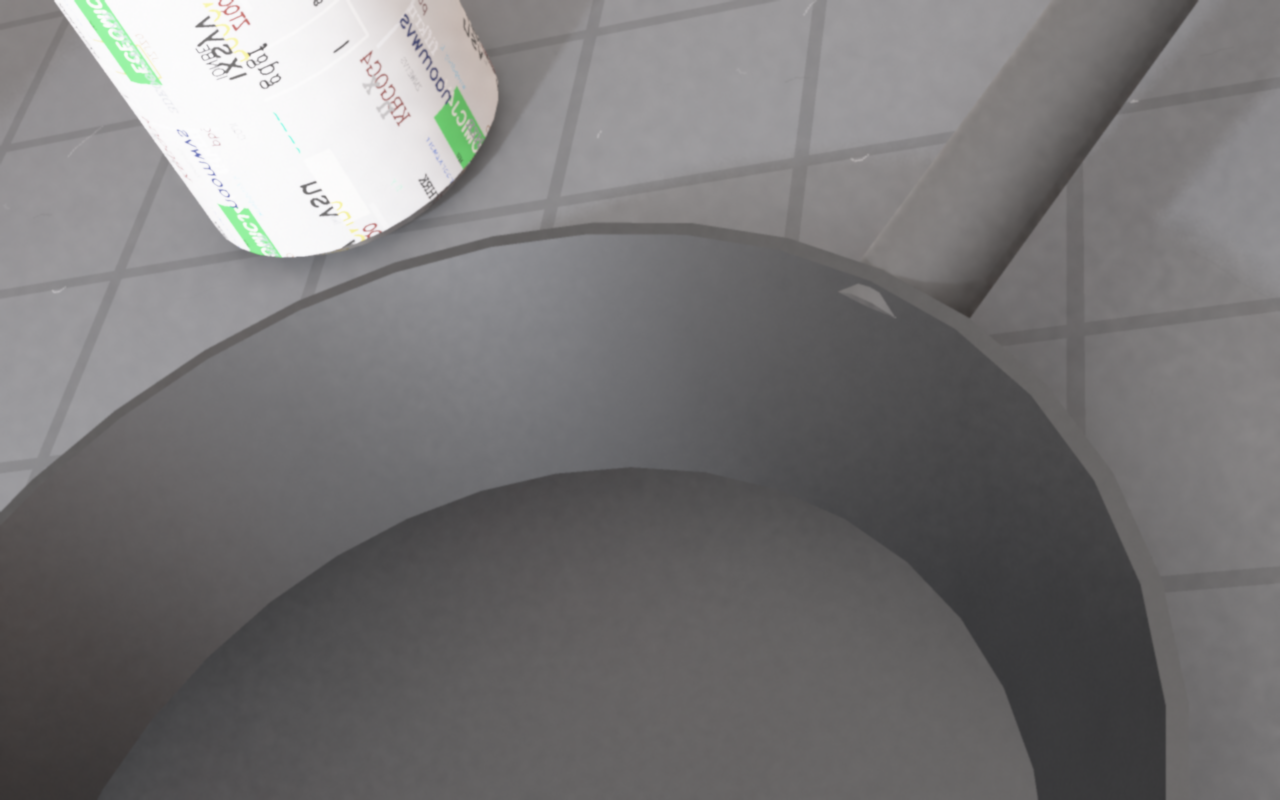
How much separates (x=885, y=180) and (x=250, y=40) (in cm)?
13.8

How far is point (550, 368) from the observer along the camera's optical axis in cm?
38.1

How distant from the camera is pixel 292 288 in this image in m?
0.464

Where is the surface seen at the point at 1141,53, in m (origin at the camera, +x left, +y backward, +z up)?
(-0.089, -0.345, 0.061)

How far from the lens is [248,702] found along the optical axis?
379 millimetres

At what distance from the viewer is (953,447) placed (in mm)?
328

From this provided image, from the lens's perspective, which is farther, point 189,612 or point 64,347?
point 64,347

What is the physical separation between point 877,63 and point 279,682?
0.624 ft

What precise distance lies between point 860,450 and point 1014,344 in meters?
0.046

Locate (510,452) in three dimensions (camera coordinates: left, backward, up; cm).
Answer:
(2.6, -39.0, -1.0)

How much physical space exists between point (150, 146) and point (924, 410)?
27.2cm

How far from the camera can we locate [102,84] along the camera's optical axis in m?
0.553

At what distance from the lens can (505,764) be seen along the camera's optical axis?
34.8 cm

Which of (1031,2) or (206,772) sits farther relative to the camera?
(1031,2)

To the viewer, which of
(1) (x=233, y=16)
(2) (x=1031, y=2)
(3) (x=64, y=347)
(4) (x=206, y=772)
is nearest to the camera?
(4) (x=206, y=772)

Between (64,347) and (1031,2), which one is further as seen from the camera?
(64,347)

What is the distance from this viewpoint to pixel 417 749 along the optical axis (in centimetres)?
35.7

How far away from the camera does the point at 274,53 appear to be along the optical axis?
0.417 metres

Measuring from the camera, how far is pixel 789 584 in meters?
0.352

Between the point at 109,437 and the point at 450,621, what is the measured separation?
76 millimetres

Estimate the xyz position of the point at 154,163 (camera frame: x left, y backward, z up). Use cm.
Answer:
(12.8, -51.8, 6.3)

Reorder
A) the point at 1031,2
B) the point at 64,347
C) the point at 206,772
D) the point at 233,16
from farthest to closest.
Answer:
the point at 64,347
the point at 1031,2
the point at 233,16
the point at 206,772

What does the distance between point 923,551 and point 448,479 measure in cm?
10.3
